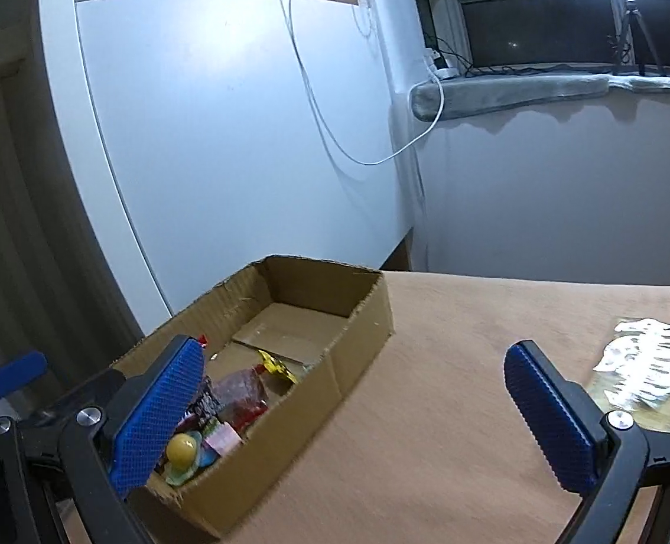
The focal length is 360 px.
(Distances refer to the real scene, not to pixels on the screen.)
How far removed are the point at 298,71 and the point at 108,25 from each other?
295mm

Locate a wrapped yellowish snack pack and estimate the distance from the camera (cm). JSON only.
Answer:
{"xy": [645, 372], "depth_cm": 17.4}

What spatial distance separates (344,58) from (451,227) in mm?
450

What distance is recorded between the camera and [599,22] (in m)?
0.86

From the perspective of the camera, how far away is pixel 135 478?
6.6 centimetres

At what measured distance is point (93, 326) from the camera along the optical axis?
0.37m

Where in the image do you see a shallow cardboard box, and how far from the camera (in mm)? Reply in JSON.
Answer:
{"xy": [350, 342], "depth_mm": 274}

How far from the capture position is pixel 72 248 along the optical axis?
33.5 cm

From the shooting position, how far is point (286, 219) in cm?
48.5

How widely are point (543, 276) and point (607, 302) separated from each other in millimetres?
497

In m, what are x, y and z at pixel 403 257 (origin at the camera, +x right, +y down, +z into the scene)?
(0.170, -0.036, 0.898)

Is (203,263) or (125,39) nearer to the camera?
(125,39)

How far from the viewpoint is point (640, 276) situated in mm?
603

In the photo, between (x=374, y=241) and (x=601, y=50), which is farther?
(x=601, y=50)

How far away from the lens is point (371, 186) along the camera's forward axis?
67.6 cm

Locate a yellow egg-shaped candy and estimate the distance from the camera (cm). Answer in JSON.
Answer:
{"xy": [182, 450], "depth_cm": 22.9}

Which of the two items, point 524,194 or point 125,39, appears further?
point 524,194

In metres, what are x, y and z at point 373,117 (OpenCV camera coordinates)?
(0.074, -0.301, 0.663)

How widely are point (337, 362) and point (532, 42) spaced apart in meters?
1.46

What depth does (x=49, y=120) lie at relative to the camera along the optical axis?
0.715ft
